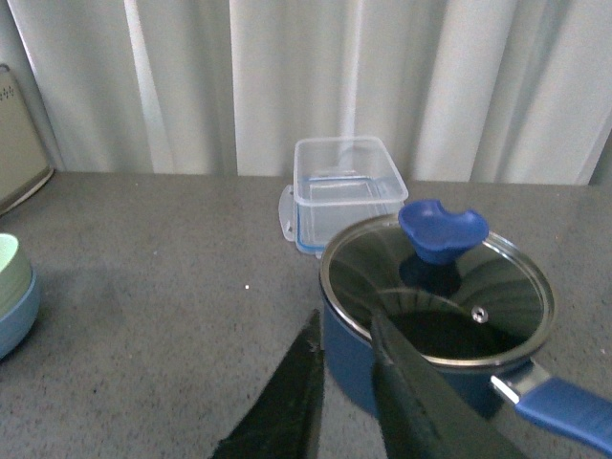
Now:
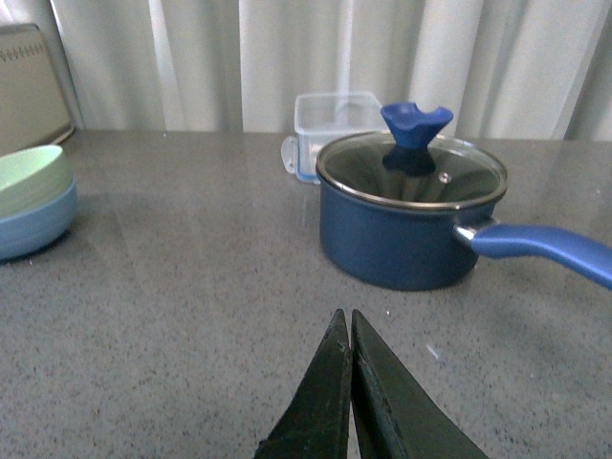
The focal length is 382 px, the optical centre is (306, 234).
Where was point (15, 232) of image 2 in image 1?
out of view
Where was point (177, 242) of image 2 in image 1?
[157, 349]
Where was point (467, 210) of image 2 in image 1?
[508, 366]
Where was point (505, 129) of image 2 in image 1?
[525, 173]
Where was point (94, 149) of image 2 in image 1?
[72, 201]
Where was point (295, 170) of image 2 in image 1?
[294, 238]
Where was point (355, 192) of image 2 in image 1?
[368, 335]
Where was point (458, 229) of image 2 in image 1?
[495, 380]
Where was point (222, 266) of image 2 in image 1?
[208, 390]
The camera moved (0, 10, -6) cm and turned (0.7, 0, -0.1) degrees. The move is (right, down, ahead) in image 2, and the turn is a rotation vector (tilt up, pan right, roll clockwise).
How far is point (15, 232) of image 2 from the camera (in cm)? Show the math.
Same point in image 1: out of view, so can't triangulate
Estimated depth ~ 33.9 cm
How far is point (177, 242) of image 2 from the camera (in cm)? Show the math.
Same point in image 1: (157, 349)
Lens distortion: small
Without the rotation = (157, 349) rotated by (-0.7, 0, 0.1) degrees = (156, 354)
Shift in y = 354 - 242 = 112 px
Pixels from centre = 354 - 234 = 120 px
Depth = (focal length * move down - pixels from centre * move ahead) / shift = (382 * 10 - 120 * (-6)) / 112 = (3820 - (-720)) / 112 = 4540 / 112 = 40.5 cm
